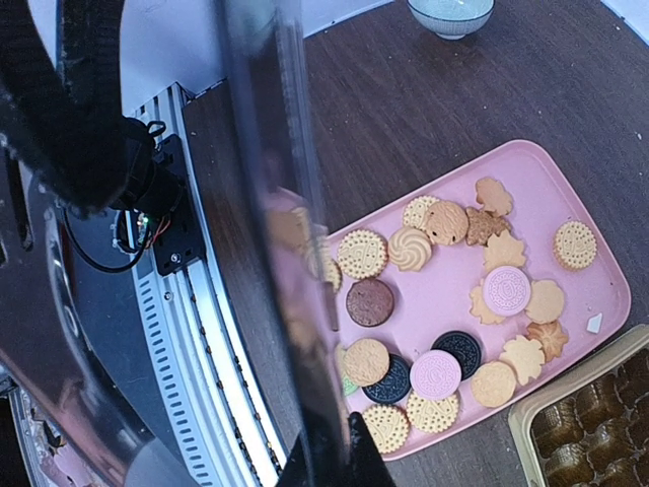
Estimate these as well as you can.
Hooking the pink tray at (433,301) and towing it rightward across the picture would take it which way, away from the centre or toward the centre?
Away from the centre
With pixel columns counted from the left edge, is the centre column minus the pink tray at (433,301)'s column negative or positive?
Negative
